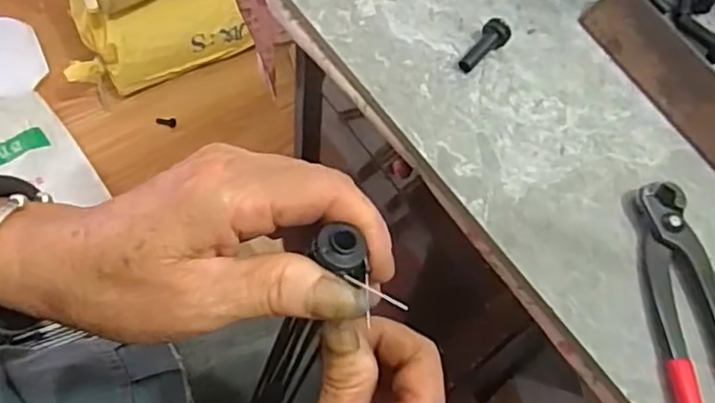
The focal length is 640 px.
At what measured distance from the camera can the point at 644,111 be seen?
423mm

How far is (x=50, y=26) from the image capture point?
1432 millimetres

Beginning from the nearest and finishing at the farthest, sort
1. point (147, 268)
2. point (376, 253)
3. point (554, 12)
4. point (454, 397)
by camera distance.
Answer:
point (147, 268) → point (376, 253) → point (554, 12) → point (454, 397)

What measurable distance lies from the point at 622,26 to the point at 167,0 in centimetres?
103.3

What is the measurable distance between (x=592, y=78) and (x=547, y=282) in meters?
0.154

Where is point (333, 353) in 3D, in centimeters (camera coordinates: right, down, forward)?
(-1.0, 6.4, 26.5)

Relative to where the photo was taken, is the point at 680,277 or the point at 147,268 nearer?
the point at 147,268

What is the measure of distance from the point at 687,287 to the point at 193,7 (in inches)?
44.72

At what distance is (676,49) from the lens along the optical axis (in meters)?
0.418

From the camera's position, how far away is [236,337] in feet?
1.804

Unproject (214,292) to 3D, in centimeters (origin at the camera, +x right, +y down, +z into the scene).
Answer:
(-4.9, 3.1, 21.3)

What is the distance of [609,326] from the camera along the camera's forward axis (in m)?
0.345

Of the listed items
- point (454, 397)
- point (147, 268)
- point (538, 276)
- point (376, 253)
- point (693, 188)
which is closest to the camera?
point (147, 268)

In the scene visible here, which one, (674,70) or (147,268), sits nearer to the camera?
(147,268)

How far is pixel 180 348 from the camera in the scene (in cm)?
52.1

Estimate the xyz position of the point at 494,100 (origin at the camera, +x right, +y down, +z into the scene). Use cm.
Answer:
(8.6, -6.3, 41.6)

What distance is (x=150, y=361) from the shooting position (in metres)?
0.505

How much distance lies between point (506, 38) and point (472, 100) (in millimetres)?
50

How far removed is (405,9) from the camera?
44.5cm

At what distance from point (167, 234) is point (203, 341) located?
0.345 m

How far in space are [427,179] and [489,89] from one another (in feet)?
0.257

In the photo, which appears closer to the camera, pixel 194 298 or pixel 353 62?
pixel 194 298

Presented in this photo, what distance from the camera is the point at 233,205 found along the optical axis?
0.210m
